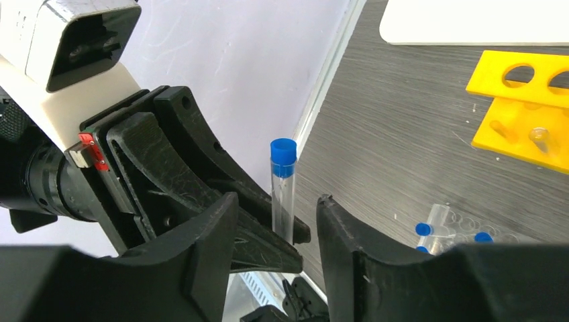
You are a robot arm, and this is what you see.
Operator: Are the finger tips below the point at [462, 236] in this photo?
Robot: no
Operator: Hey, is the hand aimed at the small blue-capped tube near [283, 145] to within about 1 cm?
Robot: no
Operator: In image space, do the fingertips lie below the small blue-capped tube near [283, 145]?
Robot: yes
